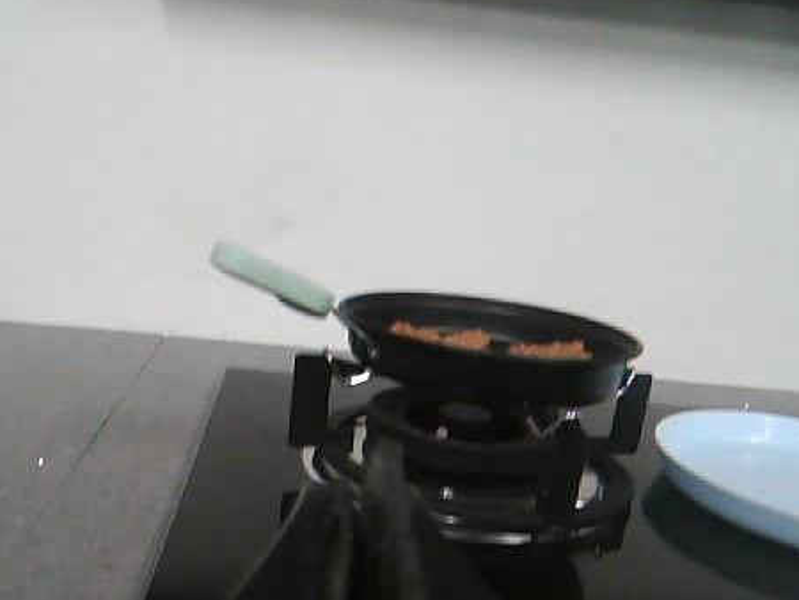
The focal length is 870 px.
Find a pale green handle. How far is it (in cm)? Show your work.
Location: (231, 258)
Edges: (213, 250), (330, 306)
Size in pixels = sqrt((330 - 213)^2 + (306 - 250)^2) = 130 px
True size ≈ 6.1 cm
Distance = focal length * true size / size in pixels = 870 * 6.1 / 130 = 40.8 cm
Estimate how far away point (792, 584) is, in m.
0.404
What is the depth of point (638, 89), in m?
0.718
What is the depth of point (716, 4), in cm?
70.3
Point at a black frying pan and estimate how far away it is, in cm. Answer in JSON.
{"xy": [496, 373], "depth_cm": 40.1}
